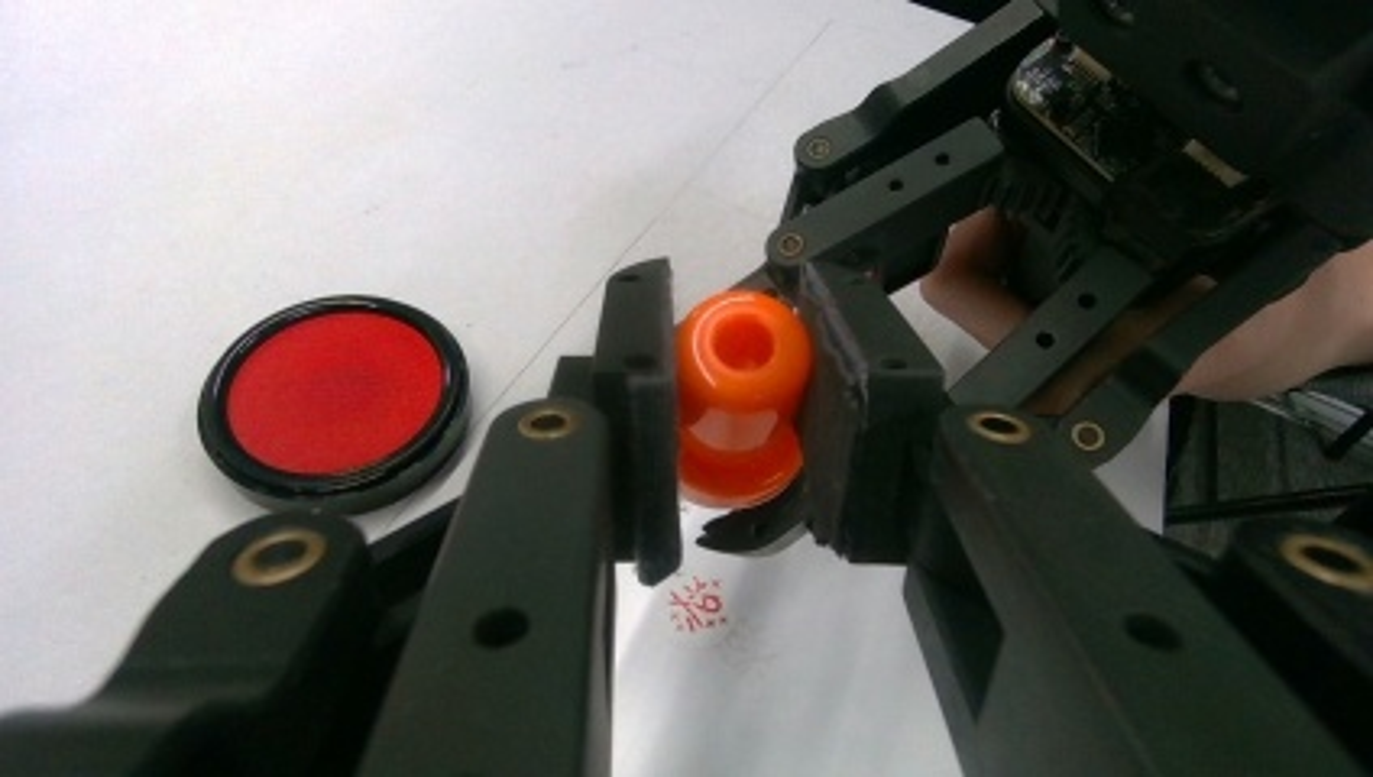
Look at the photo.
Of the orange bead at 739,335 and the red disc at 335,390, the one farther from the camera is the red disc.
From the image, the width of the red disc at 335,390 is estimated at 5.4 centimetres.
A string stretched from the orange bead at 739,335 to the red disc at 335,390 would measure 13.7 centimetres.
